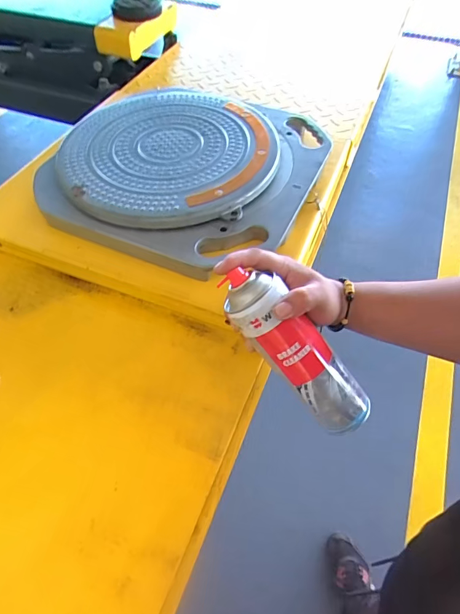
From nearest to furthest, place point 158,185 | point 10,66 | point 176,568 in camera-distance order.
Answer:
1. point 176,568
2. point 158,185
3. point 10,66

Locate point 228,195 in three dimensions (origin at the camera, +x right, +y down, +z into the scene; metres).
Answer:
(-0.002, -0.149, 0.516)

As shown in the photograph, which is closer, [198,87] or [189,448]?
[189,448]

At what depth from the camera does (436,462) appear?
1.39m

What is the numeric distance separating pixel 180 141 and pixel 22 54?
69.4 centimetres

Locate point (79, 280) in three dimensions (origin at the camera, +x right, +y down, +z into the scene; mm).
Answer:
(-220, -39, 562)

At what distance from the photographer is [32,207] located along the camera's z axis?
557mm

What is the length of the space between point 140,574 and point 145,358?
226 millimetres

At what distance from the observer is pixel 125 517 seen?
385 mm

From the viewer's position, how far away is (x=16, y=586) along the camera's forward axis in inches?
13.81

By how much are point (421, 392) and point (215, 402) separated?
4.153ft

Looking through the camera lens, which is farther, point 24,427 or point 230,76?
point 230,76

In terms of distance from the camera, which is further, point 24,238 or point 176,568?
point 24,238

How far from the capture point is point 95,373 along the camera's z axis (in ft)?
1.57

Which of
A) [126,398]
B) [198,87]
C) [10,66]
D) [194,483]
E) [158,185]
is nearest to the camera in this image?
[194,483]

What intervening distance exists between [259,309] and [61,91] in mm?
922

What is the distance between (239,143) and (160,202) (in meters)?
0.17

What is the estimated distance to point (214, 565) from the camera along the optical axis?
1196 millimetres

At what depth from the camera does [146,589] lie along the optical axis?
1.147 ft

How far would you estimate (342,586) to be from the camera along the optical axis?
3.552ft

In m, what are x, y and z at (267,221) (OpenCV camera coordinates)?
(0.050, -0.115, 0.521)

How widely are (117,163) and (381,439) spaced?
139.1 centimetres

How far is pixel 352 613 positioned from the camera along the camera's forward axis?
41.50 inches
